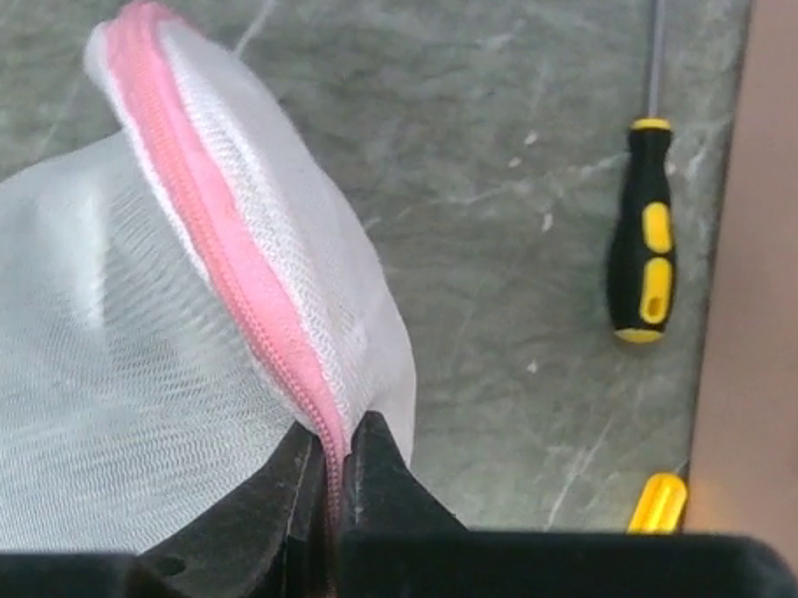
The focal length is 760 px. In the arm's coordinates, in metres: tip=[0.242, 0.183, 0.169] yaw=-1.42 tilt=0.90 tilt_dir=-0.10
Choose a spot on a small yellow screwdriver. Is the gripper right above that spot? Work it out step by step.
Small yellow screwdriver: pixel (642, 246)
Where the gripper would land: (241, 373)
Gap right in the image ≈ 0.177 m
Gap up in the image ≈ 0.054 m
Image right, in the arm's axes = (cos(yaw), sin(yaw)) = (cos(-1.42), sin(-1.42)) = (0.150, -0.989)
Image up, in the arm's axes = (-sin(yaw), cos(yaw)) = (0.989, 0.150)
Move = gap right · image right + gap up · image up = 0.177 · (0.150, -0.989) + 0.054 · (0.989, 0.150) = (0.080, -0.167) m
Goal = tip + move = (0.242, 0.183) + (0.080, -0.167) = (0.322, 0.016) m
Distance to move = √(0.080² + (-0.167)²) = 0.185 m
Lined up (within 0.02 m)? 0.185 ≥ 0.02, so no
